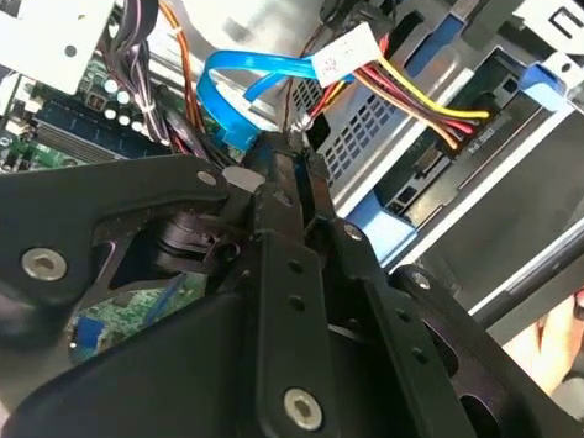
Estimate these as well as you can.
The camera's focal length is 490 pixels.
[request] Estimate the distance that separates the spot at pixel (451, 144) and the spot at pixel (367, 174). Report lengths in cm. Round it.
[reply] approx. 4 centimeters
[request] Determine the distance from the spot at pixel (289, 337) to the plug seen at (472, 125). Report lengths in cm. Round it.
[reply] approx. 13 centimeters
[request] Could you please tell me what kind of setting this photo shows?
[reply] Inside an open desktop computer
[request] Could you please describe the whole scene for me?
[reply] A black mechanical gripper reaches into an opened computer, with its tips close to a bright blue cable that has a white label. Around it are a green circuit board, bundles of coloured wires and metal parts of the computer's housing. Part of a person's hand is visible at the right edge.
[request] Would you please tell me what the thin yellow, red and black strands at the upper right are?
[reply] They are electrical wires.
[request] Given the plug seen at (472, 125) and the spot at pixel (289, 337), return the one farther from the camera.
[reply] the plug seen at (472, 125)
